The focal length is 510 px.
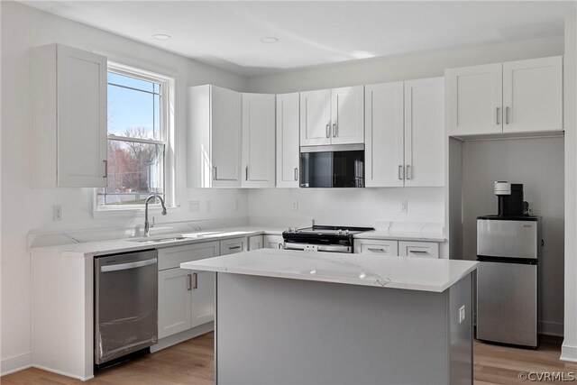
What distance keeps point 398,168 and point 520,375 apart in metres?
2.07

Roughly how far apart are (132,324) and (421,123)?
9.95 feet

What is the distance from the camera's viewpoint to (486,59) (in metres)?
4.82

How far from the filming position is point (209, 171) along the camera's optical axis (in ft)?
16.4

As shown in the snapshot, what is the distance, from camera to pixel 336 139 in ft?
16.9

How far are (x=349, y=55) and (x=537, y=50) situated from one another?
1710 mm

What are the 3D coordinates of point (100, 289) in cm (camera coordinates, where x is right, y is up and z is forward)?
(-129, -67, 352)

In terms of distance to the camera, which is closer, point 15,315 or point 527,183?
point 15,315

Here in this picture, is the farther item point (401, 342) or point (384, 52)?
point (384, 52)

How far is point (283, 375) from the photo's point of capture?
2.82m

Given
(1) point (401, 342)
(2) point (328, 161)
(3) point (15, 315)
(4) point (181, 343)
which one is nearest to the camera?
(1) point (401, 342)

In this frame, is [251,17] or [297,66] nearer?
[251,17]

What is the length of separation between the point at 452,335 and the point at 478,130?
242cm

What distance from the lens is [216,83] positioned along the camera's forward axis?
18.4 ft

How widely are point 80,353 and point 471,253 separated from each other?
3.50 metres

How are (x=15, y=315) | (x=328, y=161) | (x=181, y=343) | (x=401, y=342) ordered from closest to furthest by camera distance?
(x=401, y=342) → (x=15, y=315) → (x=181, y=343) → (x=328, y=161)

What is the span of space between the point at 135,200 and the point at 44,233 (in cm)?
98

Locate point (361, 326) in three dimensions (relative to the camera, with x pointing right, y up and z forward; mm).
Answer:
(371, -687, 2625)

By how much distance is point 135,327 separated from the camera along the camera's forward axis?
12.4ft

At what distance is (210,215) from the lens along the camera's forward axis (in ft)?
17.9

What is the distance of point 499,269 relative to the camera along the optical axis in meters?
4.25

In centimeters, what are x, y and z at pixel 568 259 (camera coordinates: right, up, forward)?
(215, -51, 395)

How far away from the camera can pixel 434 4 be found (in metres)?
3.71
